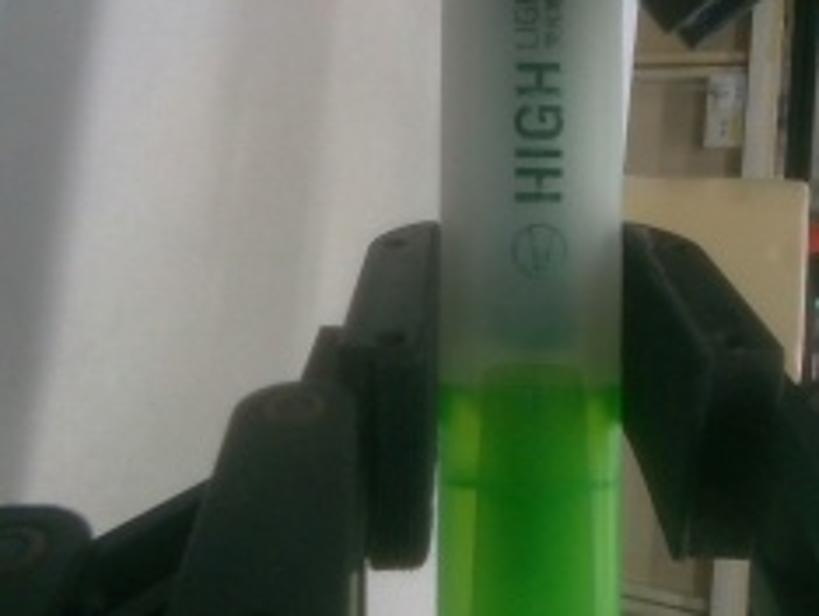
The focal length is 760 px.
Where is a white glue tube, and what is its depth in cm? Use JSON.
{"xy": [530, 1], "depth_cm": 8.2}
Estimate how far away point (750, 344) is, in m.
0.069
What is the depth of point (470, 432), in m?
0.080
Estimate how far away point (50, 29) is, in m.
0.113
